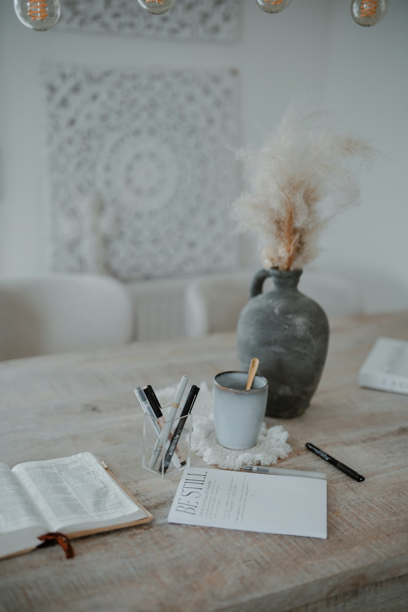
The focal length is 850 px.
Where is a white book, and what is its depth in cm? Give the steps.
Pixel: (251, 502)
Edges: (176, 495), (326, 509)
Apparent size = √((326 − 176)² + (509 − 495)²) = 151 px
True size ≈ 19.2 cm
Depth = focal length × true size / apparent size = 850 × 19.2 / 151 = 108.1 cm
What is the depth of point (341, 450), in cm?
122.4
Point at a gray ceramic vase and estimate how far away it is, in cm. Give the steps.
Pixel: (283, 341)
Edges: (273, 269), (294, 415)
Apparent size = √((294 − 273)² + (415 − 269)²) = 148 px
True size ≈ 22.6 cm
Depth = focal length × true size / apparent size = 850 × 22.6 / 148 = 129.8 cm
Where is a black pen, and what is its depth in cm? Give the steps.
Pixel: (180, 425)
Edges: (160, 471), (195, 385)
Apparent size = √((195 − 160)² + (471 − 385)²) = 93 px
True size ≈ 12.4 cm
Depth = focal length × true size / apparent size = 850 × 12.4 / 93 = 113.3 cm
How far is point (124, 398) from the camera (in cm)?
138.9
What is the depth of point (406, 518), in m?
1.06
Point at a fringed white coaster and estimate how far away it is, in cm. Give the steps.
Pixel: (218, 452)
Edges: (158, 398), (283, 458)
Apparent size = √((283 − 158)² + (458 − 398)²) = 139 px
True size ≈ 19.8 cm
Depth = focal length × true size / apparent size = 850 × 19.8 / 139 = 121.1 cm
